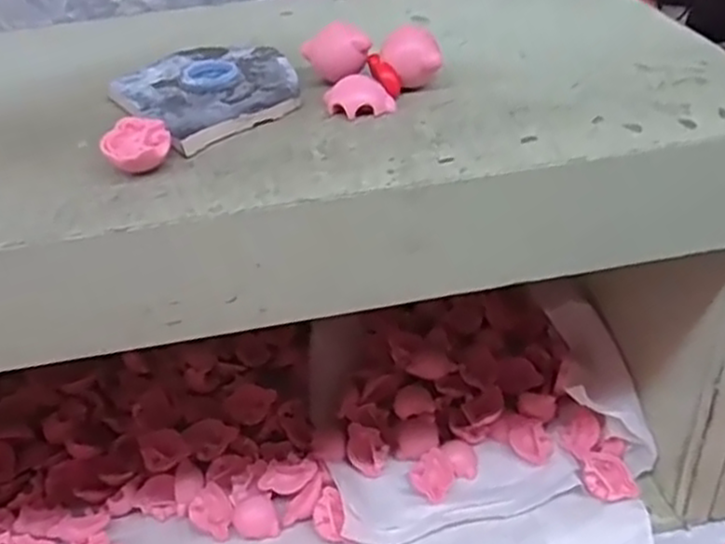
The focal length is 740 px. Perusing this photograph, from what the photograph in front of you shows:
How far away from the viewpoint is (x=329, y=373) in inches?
22.67

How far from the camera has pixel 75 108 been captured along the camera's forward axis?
37.3 centimetres

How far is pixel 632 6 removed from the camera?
1.446 feet

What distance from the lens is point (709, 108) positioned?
332 millimetres

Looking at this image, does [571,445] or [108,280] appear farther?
[571,445]

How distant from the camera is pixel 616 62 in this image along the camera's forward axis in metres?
0.38

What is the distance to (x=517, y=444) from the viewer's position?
52.3 centimetres

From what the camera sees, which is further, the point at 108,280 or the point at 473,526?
the point at 473,526

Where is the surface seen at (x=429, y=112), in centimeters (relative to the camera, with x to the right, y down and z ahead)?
(3.1, -7.5, 34.8)

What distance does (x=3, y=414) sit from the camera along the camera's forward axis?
0.55 m

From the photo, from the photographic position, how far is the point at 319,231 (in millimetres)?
307

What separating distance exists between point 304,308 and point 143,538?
0.26 metres

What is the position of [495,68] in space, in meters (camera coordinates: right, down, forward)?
(0.068, -0.105, 0.381)

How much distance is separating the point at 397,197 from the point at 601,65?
14.6cm

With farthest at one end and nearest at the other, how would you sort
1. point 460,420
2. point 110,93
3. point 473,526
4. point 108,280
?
point 460,420, point 473,526, point 110,93, point 108,280

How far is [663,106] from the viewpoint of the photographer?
33.7 centimetres

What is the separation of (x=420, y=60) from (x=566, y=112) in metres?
0.07

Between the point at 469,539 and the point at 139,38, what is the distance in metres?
0.38

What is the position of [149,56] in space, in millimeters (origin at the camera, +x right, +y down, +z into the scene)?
(-121, -122, 421)

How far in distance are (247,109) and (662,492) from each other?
1.214 feet

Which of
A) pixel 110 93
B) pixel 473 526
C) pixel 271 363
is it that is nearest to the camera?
pixel 110 93

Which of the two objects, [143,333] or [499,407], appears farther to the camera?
[499,407]

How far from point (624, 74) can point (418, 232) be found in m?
0.14
